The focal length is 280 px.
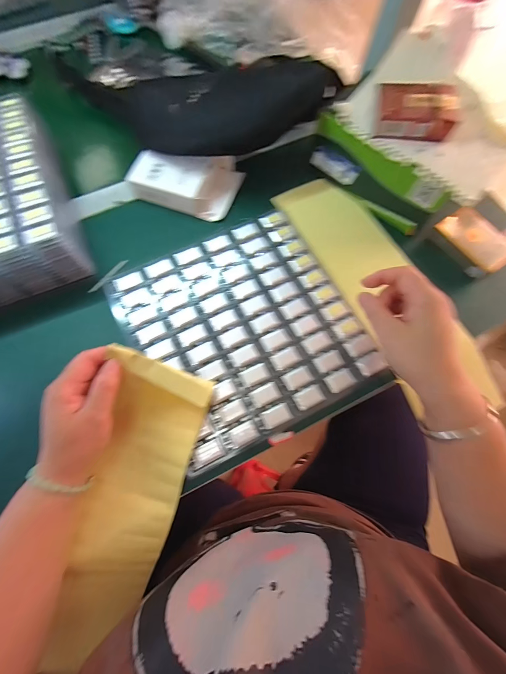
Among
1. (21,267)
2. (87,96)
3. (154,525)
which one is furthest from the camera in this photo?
(87,96)

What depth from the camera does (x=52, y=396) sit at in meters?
0.241

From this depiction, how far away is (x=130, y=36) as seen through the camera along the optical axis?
1.852ft

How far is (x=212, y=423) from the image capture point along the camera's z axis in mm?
298

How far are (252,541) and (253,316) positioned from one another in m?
0.252

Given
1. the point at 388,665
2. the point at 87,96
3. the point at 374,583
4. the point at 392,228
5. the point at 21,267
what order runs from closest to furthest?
the point at 388,665 < the point at 374,583 < the point at 21,267 < the point at 392,228 < the point at 87,96

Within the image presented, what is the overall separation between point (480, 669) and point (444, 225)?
0.441 meters

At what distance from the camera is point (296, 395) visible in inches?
12.39

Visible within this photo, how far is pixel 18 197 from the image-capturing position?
322 millimetres

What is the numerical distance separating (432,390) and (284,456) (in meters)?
0.821

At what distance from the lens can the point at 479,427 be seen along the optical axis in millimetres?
244

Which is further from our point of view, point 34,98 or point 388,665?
point 34,98

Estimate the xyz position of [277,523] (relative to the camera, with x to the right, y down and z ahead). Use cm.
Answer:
(2.8, 21.9, 30.1)

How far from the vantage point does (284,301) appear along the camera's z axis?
358mm

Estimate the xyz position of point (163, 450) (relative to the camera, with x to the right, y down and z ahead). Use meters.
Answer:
(-0.096, 0.124, 0.282)

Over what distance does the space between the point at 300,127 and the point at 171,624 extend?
59.5 cm

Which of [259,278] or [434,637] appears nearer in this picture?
[434,637]

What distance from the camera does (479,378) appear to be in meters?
0.349

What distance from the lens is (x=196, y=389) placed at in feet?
0.915

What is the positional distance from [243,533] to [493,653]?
211mm

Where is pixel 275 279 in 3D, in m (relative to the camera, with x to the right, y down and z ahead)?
(0.029, -0.070, 0.367)

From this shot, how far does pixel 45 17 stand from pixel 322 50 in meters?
0.518

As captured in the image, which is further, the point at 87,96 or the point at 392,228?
the point at 87,96
